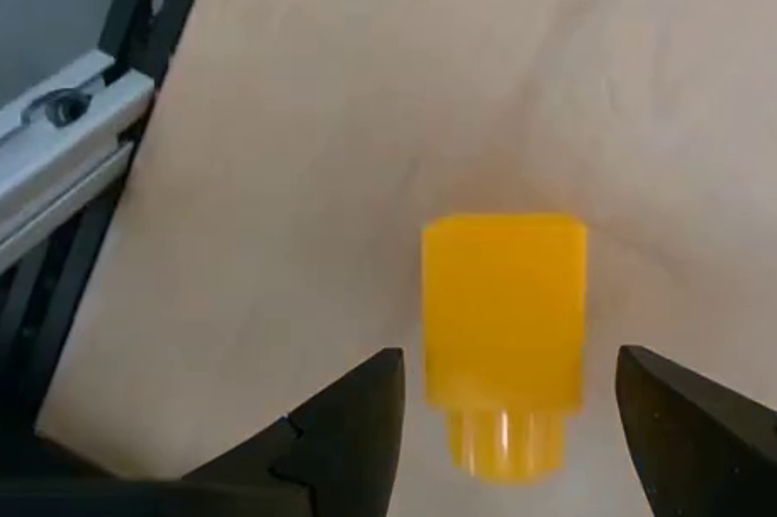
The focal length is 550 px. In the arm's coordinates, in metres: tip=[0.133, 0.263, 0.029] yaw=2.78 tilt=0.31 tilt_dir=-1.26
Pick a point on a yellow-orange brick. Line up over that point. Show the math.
Yellow-orange brick: pixel (504, 360)
Where the gripper would land: (507, 367)
Error right in the image ≈ 0.000 m
Error up in the image ≈ 0.002 m
Image right, in the arm's axes = (cos(yaw), sin(yaw)) = (cos(2.78), sin(2.78)) = (-0.935, 0.354)
Image up, in the arm's axes = (-sin(yaw), cos(yaw)) = (-0.354, -0.935)
Move = error right * image right + error up * image up = 0.000 * (-0.935, 0.354) + 0.002 * (-0.354, -0.935) = (-0.001, -0.002) m
Goal = tip + move = (0.133, 0.263) + (-0.001, -0.002) = (0.132, 0.261) m
Length of the move = sqrt((-0.001)^2 + (-0.002)^2) = 0.002 m
Lined up before the move (within 0.02 m)? 0.002 < 0.02, so yes
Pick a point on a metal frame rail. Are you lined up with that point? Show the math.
Metal frame rail: pixel (12, 170)
Where the gripper would land: (507, 367)
Error right in the image ≈ -0.109 m
Error up in the image ≈ 0.040 m
Image right, in the arm's axes = (cos(yaw), sin(yaw)) = (cos(2.78), sin(2.78)) = (-0.935, 0.354)
Image up, in the arm's axes = (-sin(yaw), cos(yaw)) = (-0.354, -0.935)
Move = error right * image right + error up * image up = -0.109 * (-0.935, 0.354) + 0.040 * (-0.354, -0.935) = (0.088, -0.076) m
Goal = tip + move = (0.133, 0.263) + (0.088, -0.076) = (0.221, 0.187) m
Length of the move = sqrt(0.088^2 + (-0.076)^2) = 0.116 m
Lined up (within 0.02 m)? 0.116 >= 0.02, so no
